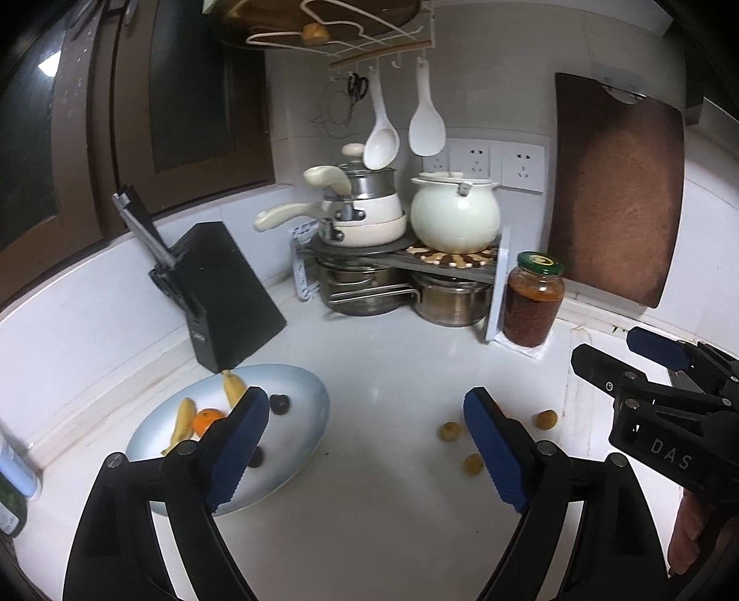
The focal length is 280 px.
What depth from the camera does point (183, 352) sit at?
1.452ft

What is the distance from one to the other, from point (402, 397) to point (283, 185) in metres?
0.516

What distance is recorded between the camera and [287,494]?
0.253 metres

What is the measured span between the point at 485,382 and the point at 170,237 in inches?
21.65

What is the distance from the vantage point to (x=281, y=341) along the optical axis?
50.1 centimetres

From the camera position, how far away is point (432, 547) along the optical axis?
0.195 metres

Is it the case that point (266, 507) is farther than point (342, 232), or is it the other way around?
point (342, 232)

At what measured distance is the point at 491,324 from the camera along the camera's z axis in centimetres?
41.7

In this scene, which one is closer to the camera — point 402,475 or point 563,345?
point 402,475

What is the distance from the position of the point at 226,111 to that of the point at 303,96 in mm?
172

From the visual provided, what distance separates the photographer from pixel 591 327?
453mm

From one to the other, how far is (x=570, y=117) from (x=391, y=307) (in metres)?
0.512

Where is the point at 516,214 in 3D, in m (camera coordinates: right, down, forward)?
(0.295, -0.195, 0.478)

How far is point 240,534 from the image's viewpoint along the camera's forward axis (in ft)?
0.675

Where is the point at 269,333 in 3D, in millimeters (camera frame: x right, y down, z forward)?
(-177, 36, 498)

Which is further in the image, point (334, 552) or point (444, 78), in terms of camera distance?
point (444, 78)

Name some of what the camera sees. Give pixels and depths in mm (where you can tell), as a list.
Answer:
- pale oval plate [300,402]: 364 mm
- green lid [540,263]: 379 mm
- cream pot [455,215]: 407 mm
- black knife block [231,296]: 404 mm
- leaning brown cutting board [614,190]

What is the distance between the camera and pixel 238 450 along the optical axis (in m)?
0.079
